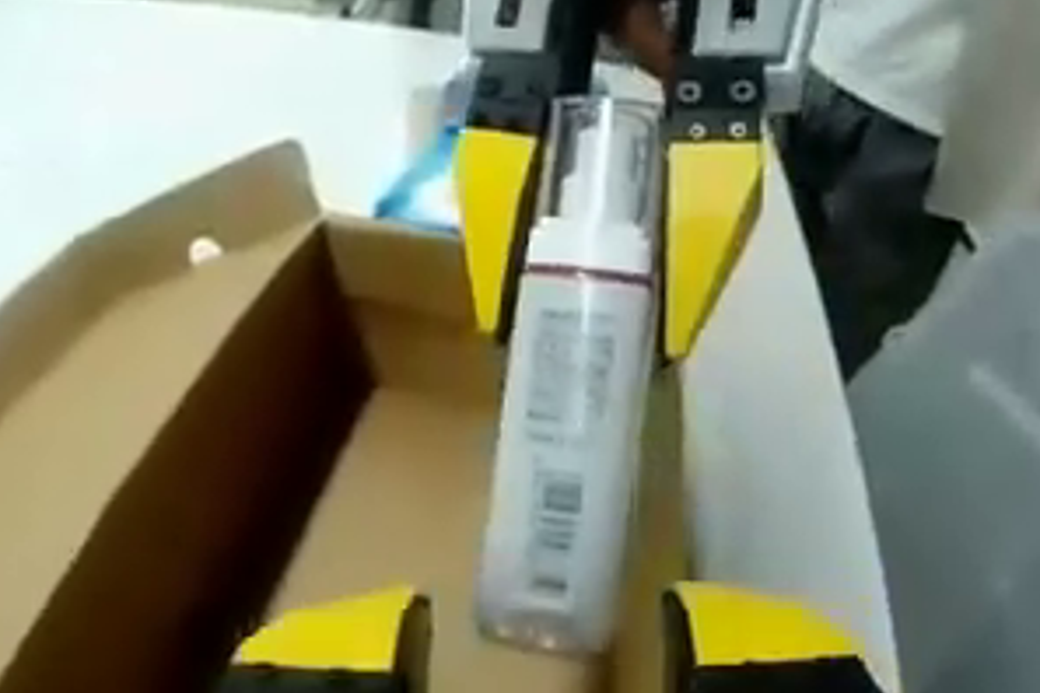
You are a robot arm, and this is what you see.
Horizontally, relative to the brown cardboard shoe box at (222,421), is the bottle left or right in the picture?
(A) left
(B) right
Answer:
B
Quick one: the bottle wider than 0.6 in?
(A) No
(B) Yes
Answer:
B
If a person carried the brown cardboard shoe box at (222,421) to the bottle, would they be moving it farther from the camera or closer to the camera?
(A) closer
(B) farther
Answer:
A
